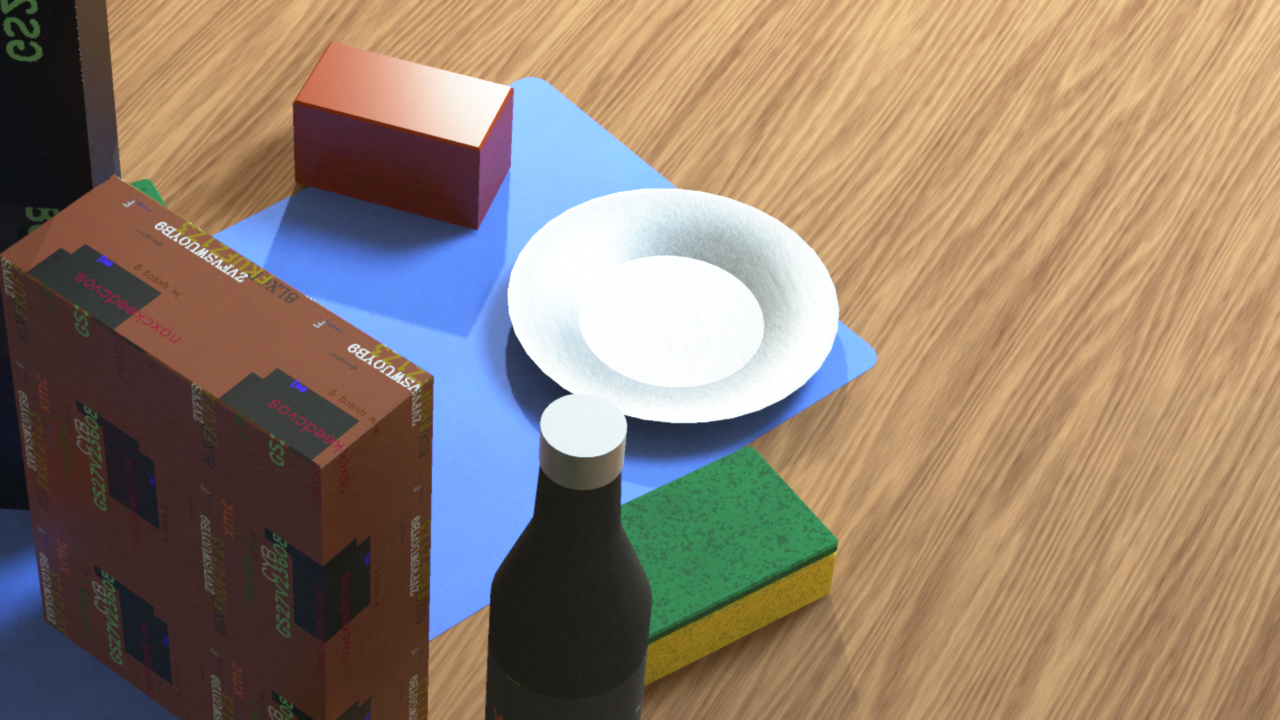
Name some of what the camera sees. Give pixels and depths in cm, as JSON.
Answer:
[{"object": "plate", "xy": [673, 305], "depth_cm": 138.7}, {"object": "bottle", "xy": [571, 583], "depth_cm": 105.2}]

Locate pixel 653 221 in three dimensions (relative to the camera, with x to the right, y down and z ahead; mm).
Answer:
(6, -67, 1415)

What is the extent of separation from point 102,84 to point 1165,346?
530 millimetres

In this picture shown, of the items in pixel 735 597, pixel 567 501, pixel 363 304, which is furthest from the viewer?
pixel 363 304

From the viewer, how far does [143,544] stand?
3.736 ft

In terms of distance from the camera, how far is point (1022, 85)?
1.521 metres

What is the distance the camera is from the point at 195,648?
1.161 metres

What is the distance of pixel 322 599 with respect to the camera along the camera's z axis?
3.518 feet

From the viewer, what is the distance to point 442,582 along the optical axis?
126.6cm

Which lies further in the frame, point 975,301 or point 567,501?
point 975,301

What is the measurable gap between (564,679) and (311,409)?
137 mm

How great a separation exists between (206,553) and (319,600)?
0.198 feet

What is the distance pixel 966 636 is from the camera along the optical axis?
126.4cm

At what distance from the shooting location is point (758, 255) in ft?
4.607

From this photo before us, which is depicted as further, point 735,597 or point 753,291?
point 753,291

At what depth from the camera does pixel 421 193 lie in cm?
141.2

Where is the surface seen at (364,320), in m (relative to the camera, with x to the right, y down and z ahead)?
(-0.128, -0.018, 1.373)
